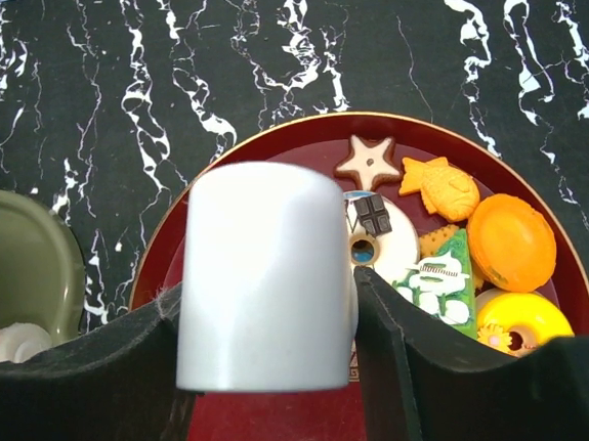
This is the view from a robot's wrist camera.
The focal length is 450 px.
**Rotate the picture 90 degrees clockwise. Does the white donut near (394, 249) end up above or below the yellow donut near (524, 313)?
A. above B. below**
A.

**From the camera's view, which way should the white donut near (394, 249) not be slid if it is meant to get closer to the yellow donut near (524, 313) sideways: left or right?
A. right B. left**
B.

